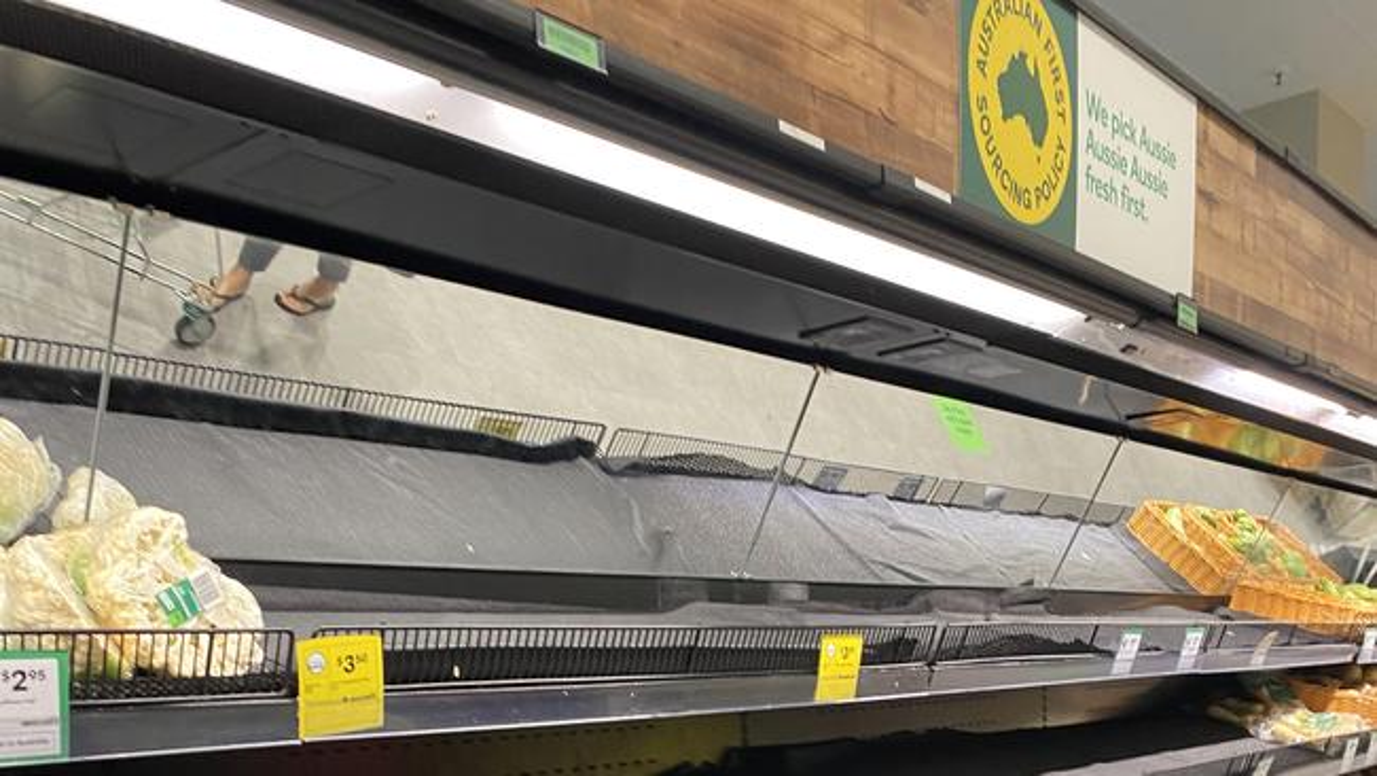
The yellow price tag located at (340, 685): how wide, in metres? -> Roughly 0.088 metres.
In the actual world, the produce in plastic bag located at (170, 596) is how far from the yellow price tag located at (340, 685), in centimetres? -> Roughly 20.1 centimetres in a straight line.
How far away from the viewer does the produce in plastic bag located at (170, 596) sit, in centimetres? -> It's roughly 165.9 centimetres from the lens.
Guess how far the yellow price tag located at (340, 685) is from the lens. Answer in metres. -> Depth: 1.623 metres.
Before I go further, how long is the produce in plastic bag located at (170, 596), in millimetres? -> 213 millimetres.
